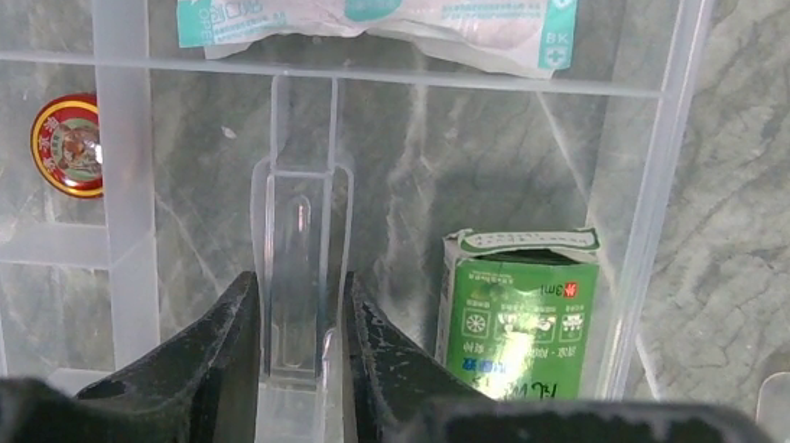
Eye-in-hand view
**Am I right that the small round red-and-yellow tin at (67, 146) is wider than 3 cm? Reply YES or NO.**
NO.

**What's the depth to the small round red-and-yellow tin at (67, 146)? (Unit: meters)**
Roughly 0.141 m.

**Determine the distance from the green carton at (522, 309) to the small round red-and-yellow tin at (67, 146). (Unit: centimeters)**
Roughly 11.7 cm.

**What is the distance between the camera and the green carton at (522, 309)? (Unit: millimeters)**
Roughly 129 mm.

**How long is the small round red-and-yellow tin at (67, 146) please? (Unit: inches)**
Roughly 1.0 in.

